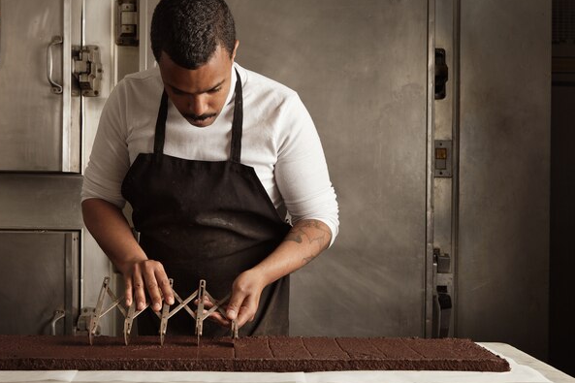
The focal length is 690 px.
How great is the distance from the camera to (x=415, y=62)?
2.79 m

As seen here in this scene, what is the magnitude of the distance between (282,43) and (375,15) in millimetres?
391

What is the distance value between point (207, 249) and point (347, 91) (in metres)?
1.06

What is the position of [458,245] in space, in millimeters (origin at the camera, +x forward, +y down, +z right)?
(3013, 238, 748)

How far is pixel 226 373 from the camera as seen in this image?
1.48 meters

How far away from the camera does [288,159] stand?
2.01 m

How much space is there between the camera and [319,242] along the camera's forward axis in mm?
1984

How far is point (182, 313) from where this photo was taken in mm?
2038

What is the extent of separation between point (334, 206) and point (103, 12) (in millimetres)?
1424

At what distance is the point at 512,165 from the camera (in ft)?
9.95

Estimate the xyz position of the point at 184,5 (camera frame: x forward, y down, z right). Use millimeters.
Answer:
(1828, -493, -272)

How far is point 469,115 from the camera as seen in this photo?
3.00 m

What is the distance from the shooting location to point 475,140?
118 inches

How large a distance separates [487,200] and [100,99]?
5.64 ft

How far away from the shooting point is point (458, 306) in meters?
3.02

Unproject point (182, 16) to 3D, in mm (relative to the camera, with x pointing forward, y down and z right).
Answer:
(1806, -457, -274)

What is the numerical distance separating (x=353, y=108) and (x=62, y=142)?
117 centimetres

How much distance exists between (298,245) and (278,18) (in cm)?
117
